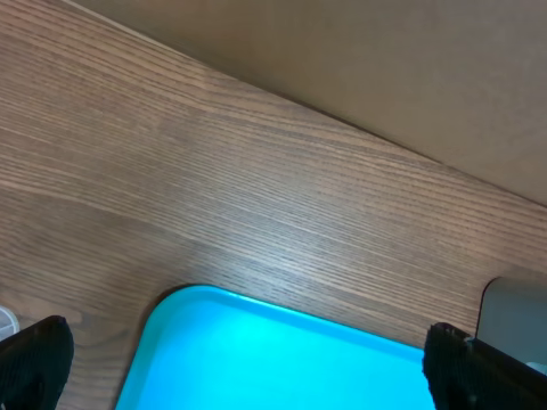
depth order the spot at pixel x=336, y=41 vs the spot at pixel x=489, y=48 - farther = spot at pixel x=336, y=41
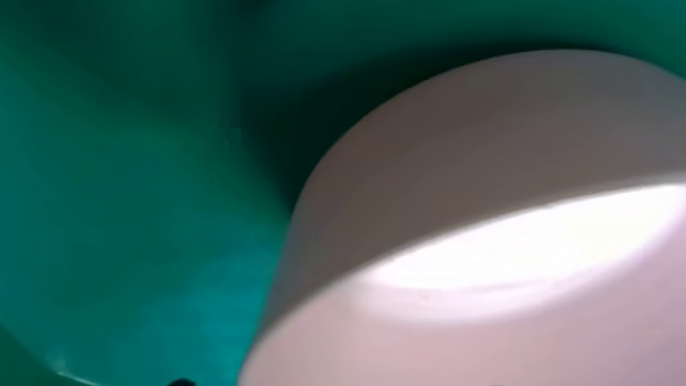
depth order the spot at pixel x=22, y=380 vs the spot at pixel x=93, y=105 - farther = spot at pixel x=22, y=380
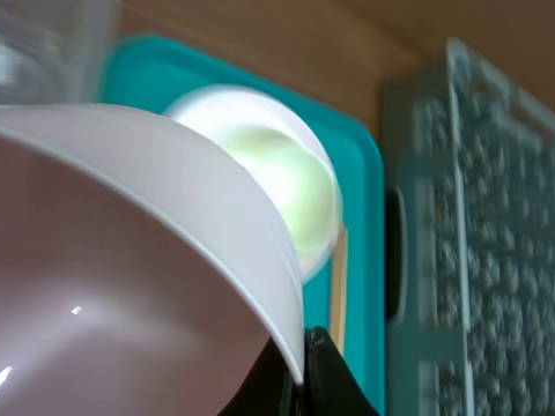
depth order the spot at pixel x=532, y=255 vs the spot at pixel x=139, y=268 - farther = spot at pixel x=532, y=255
